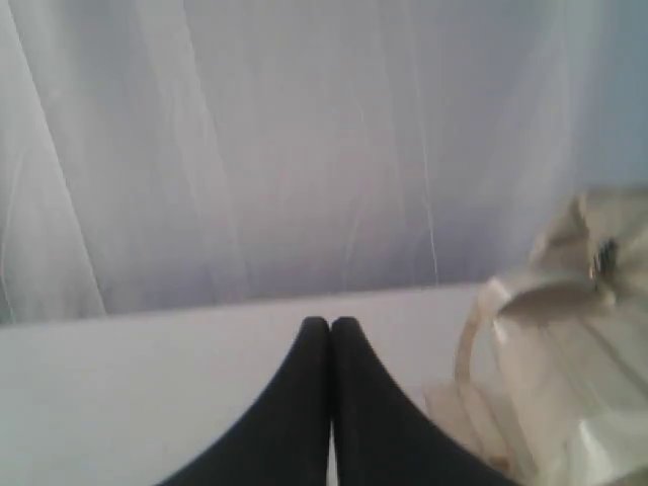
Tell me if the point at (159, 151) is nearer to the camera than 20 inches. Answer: no
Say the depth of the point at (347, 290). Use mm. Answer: 726 millimetres
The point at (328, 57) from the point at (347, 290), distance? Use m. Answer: 0.324 metres
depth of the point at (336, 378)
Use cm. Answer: 8.9 centimetres
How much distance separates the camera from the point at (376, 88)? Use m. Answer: 0.614 metres
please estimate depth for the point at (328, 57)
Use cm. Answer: 60.1 centimetres
